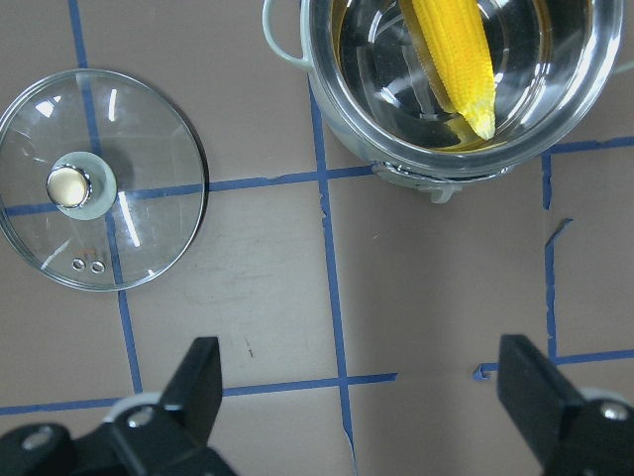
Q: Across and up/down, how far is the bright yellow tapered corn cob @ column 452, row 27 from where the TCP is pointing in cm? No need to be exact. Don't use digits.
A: nine centimetres right / sixteen centimetres up
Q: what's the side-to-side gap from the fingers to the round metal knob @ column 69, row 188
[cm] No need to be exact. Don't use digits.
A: twenty-six centimetres left
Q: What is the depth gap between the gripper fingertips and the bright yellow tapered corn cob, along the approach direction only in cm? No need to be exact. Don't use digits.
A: twenty-seven centimetres
